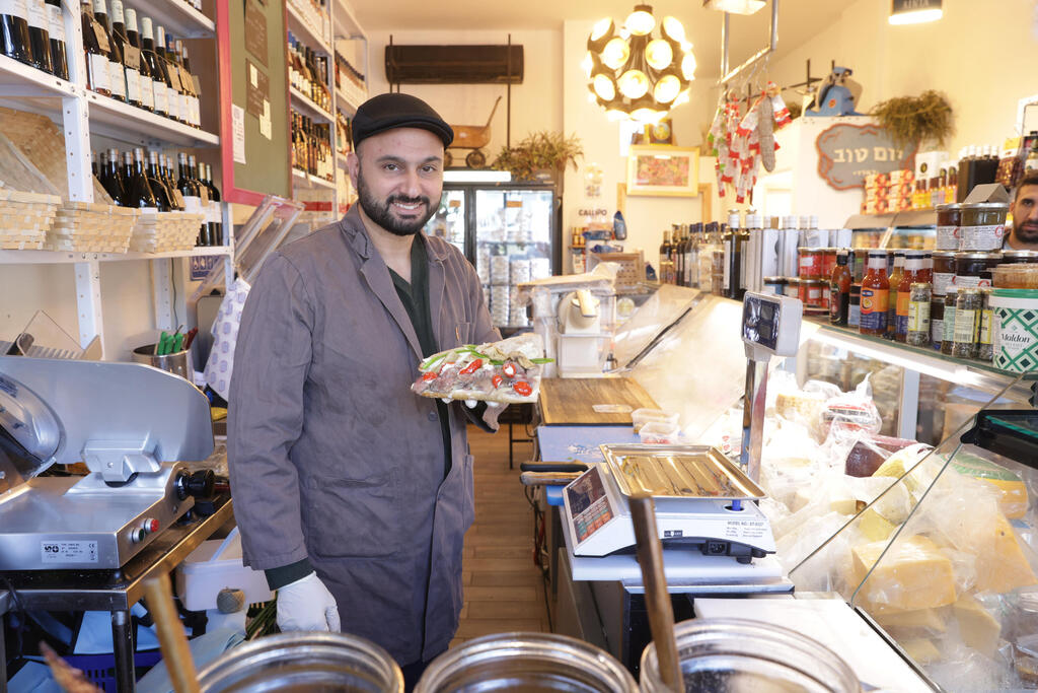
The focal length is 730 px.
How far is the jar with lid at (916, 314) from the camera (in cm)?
169.7
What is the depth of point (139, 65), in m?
2.58
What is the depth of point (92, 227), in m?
1.98
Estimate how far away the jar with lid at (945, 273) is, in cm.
159.2
